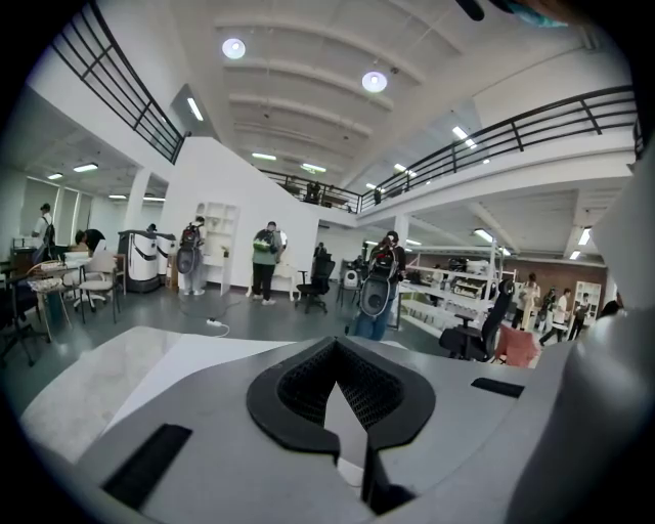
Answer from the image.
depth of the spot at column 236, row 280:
3.168 m.
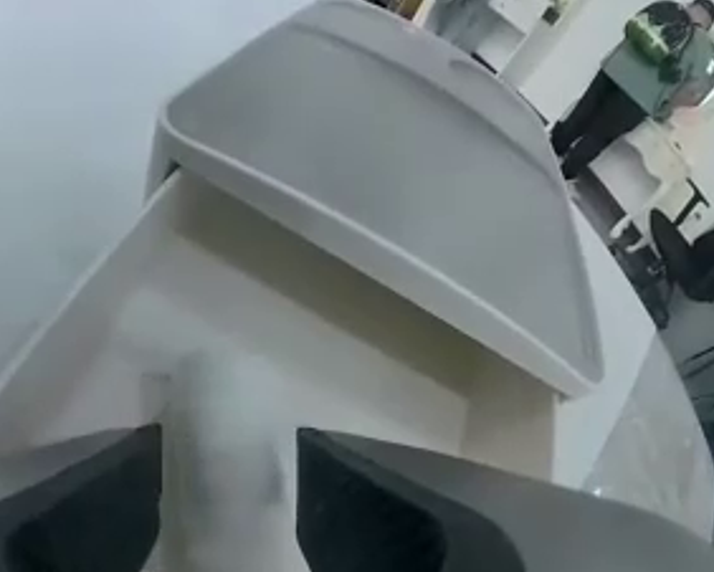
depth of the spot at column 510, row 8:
2.610 m.
